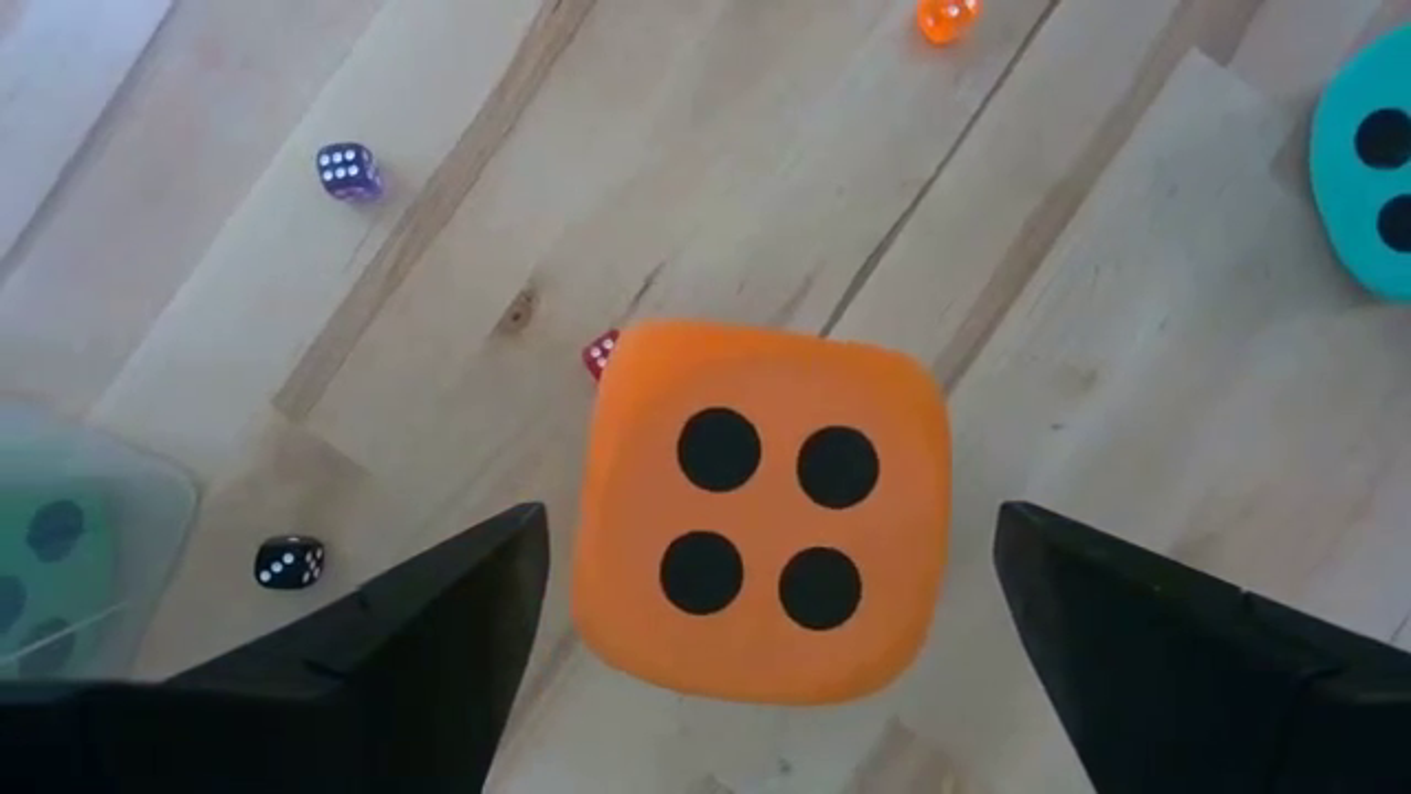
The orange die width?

7.6 cm

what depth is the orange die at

14.7 cm

